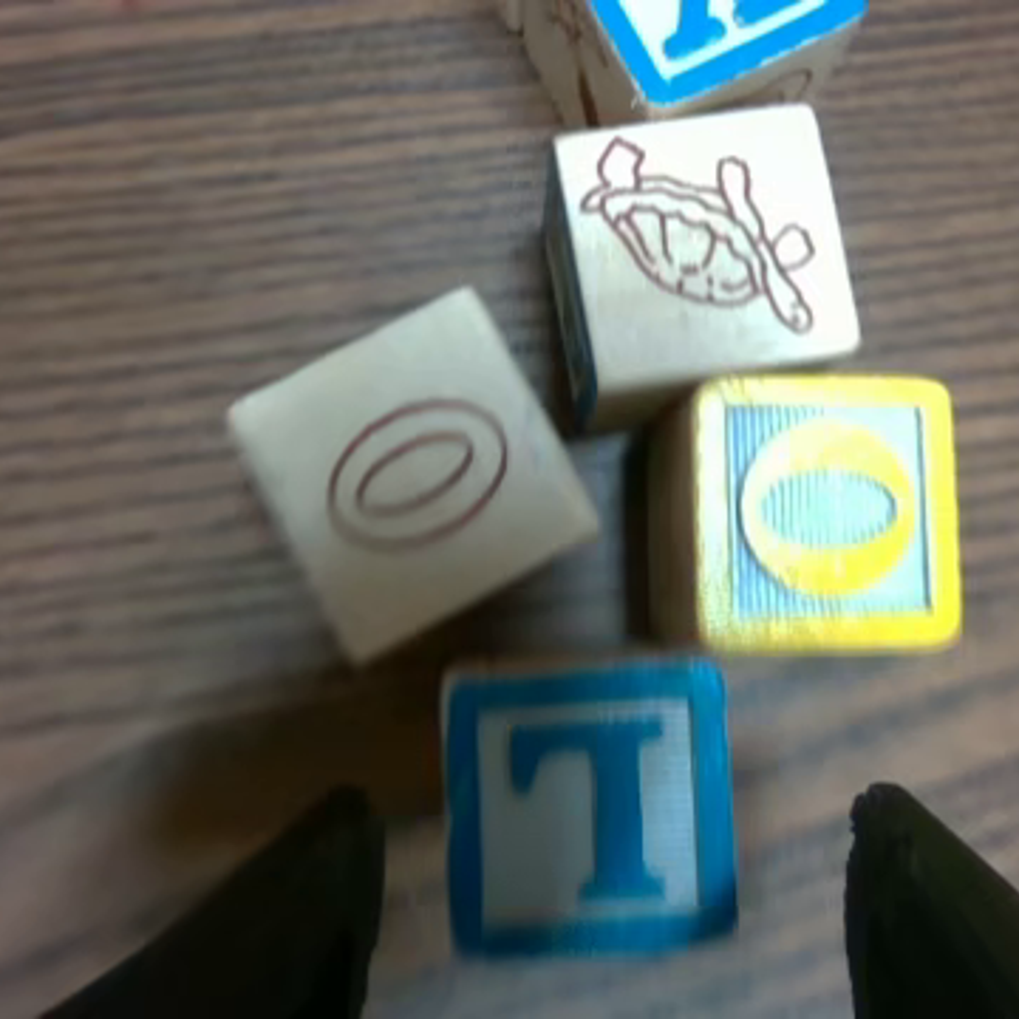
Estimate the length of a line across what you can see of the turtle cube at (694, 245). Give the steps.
Real span ≈ 2.9 cm
Endpoints: (673, 124), (717, 375)
Span in pixels = √((717 − 673)² + (375 − 124)²) = 255 px
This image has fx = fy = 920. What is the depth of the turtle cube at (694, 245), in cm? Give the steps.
Distance from the camera = focal length × real span / span in pixels = 920 × 2.9 / 255 = 10.5 cm
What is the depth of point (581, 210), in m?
0.100
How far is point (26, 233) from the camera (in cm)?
12.3
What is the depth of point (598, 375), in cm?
9.9
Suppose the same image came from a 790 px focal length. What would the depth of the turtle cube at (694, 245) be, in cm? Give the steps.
Distance from the camera = focal length × real span / span in pixels = 790 × 2.9 / 255 = 9.0 cm
